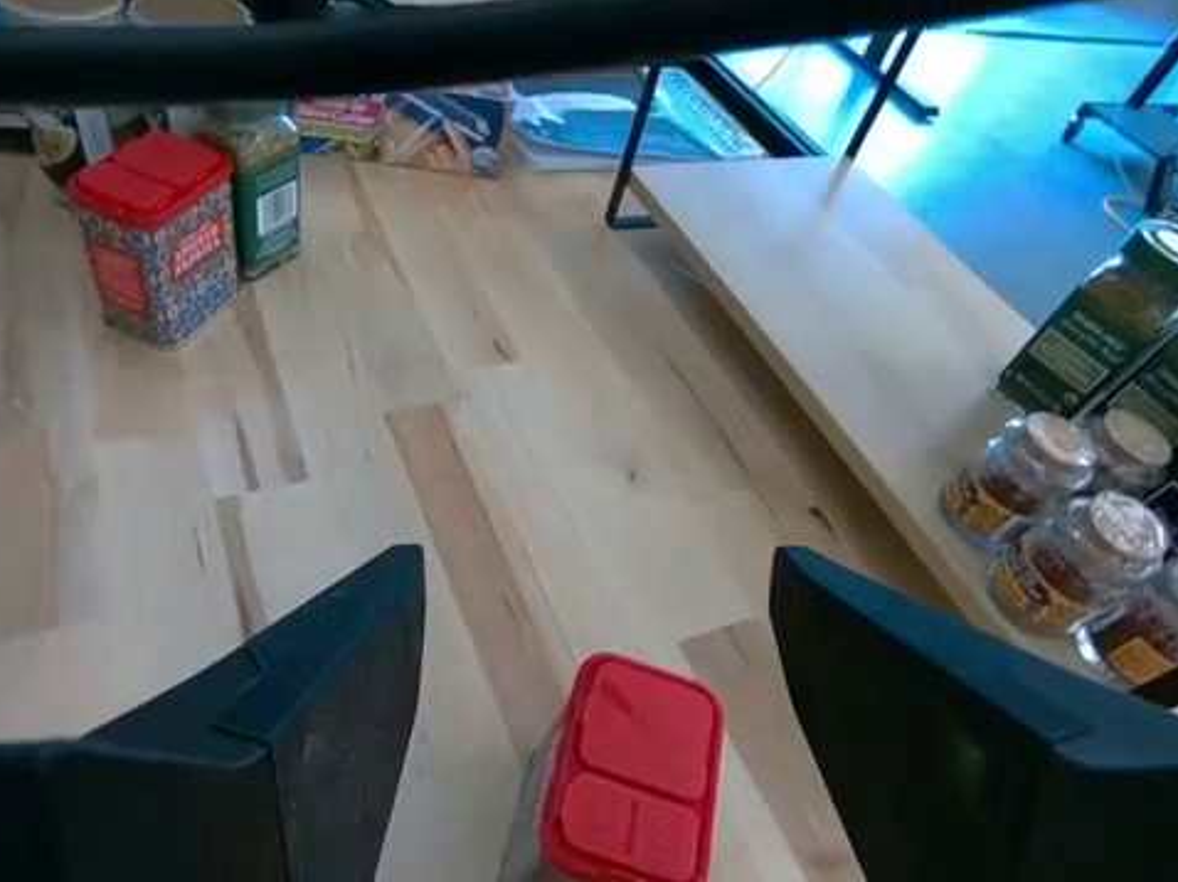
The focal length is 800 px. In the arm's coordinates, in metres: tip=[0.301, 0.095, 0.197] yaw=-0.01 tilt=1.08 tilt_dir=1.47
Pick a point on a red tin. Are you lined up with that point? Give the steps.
Red tin: at (634, 764)
Where the gripper would land if lowered straight down: below the picture
Error right in the picture ≈ 0.045 m
Error up in the picture ≈ 0.022 m
Picture right, in the arm's axes = (cos(yaw), sin(yaw)) = (cos(-0.01), sin(-0.01)) = (1.000, -0.010)
Picture up, in the arm's axes = (-sin(yaw), cos(yaw)) = (0.010, 1.000)
Move = error right × picture right + error up × picture up = 0.045 × (1.000, -0.010) + 0.022 × (0.010, 1.000) = (0.045, 0.022) m
Goal = tip + move = (0.301, 0.095) + (0.045, 0.022) = (0.346, 0.117) m
Distance to move = √(0.045² + 0.022²) = 0.050 m
Lined up (within 0.02 m)? 0.050 ≥ 0.02, so no
